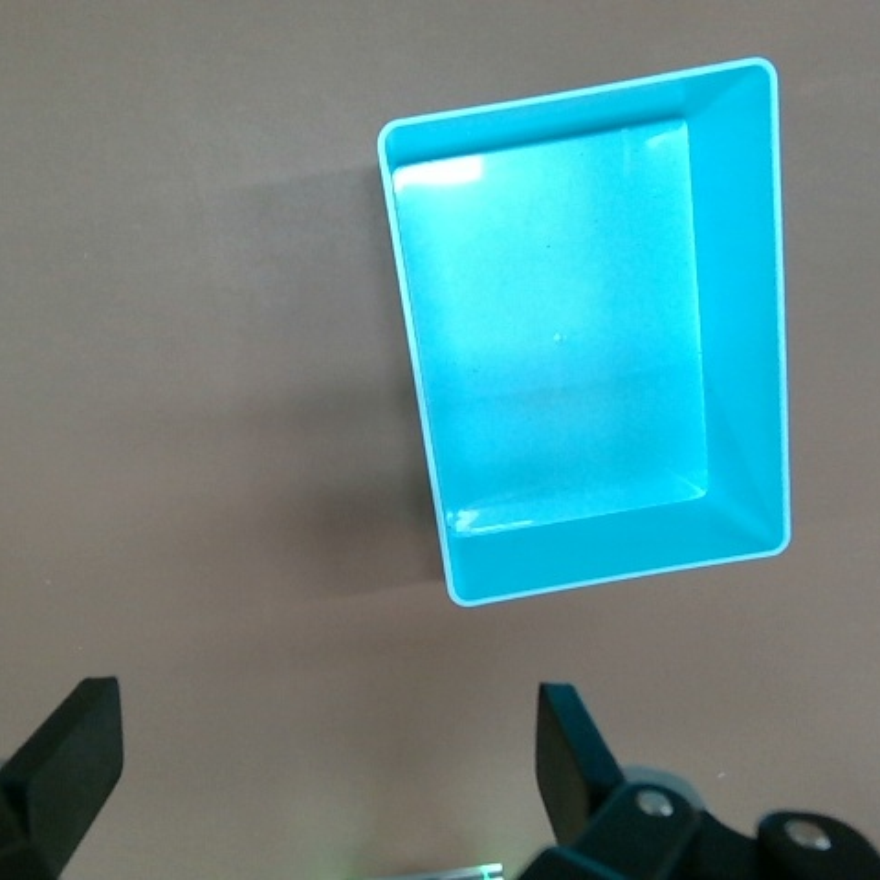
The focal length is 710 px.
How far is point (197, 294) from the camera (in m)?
0.536
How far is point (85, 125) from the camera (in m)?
0.506
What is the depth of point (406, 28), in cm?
49.6
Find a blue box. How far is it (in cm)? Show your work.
Pixel: (587, 237)
Opposite edges: (413, 363), (783, 304)
Size in the image = sqrt((783 - 413)^2 + (363 - 304)^2) = 375 px
True size ≈ 25.3 cm
Depth = focal length * true size / size in the image = 710 * 25.3 / 375 = 47.9 cm
